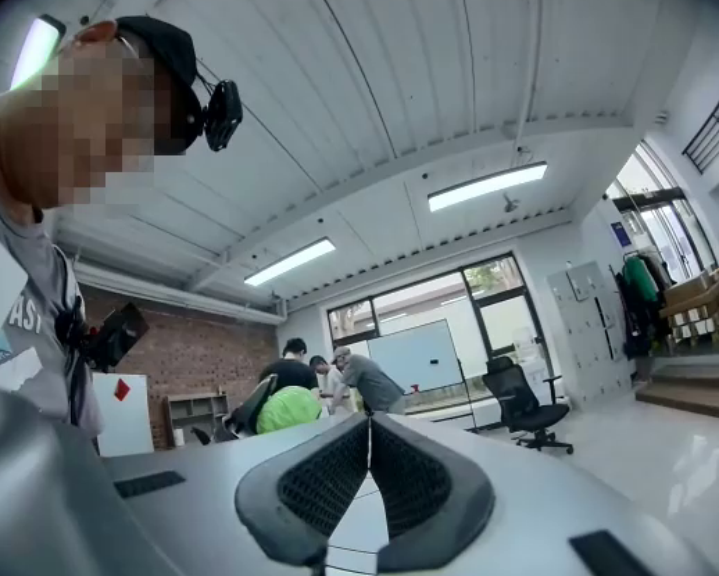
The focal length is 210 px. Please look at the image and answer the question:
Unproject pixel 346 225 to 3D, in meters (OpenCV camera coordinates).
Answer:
(-0.152, -0.716, 2.382)

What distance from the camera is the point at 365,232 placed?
8.453 feet

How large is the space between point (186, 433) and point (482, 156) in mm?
4382

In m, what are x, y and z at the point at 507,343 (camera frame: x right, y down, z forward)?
(2.258, 0.804, 2.715)

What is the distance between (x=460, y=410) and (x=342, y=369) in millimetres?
1820

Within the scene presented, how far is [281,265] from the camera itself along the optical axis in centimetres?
217.2

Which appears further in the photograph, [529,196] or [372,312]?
[372,312]

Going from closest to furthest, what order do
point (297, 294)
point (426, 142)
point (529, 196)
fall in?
point (426, 142)
point (529, 196)
point (297, 294)

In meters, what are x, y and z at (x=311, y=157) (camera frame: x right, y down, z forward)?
(-0.375, -1.025, 1.519)

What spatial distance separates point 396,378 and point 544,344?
2.349 metres

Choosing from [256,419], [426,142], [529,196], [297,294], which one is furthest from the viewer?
[297,294]

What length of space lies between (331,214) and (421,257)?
1696 mm

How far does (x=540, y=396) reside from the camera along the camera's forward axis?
182.6 cm

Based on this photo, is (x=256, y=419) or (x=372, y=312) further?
(x=372, y=312)

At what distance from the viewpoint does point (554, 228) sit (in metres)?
2.615

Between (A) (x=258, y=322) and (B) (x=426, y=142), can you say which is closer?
(B) (x=426, y=142)

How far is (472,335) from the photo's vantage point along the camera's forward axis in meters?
2.957

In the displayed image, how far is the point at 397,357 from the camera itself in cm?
273.8

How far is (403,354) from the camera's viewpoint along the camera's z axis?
8.929ft

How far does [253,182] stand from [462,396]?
363.6cm

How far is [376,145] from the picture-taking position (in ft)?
4.977

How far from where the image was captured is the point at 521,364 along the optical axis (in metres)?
2.077

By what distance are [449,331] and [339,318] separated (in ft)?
6.734
